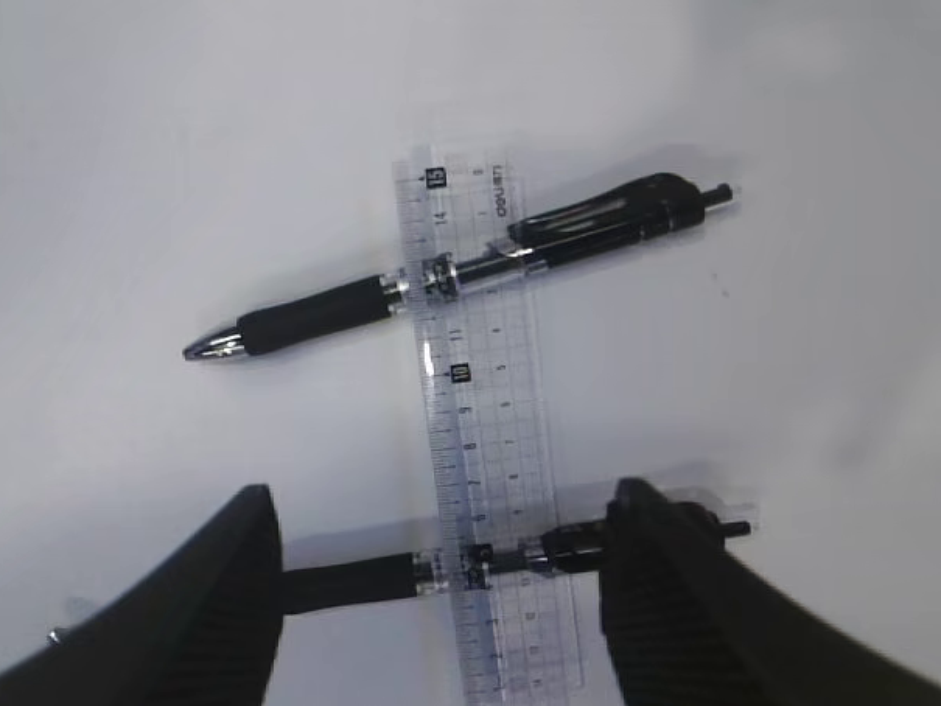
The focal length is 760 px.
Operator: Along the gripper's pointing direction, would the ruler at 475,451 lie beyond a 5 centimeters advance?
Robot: yes
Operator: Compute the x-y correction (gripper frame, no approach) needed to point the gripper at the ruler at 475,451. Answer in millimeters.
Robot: right 11 millimeters, down 42 millimeters
